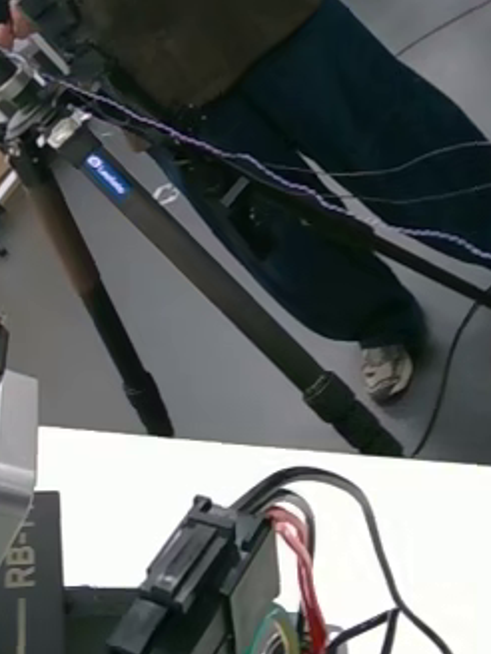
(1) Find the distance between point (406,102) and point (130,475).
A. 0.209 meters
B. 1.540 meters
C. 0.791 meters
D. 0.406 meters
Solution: C
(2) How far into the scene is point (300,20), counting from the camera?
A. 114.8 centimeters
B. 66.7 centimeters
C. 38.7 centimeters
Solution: A
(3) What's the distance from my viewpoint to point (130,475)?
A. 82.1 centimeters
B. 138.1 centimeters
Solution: A
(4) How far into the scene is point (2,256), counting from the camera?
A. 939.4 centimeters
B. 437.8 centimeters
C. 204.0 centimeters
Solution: B
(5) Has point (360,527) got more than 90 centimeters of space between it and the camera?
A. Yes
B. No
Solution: B
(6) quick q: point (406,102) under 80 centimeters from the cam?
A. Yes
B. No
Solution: B
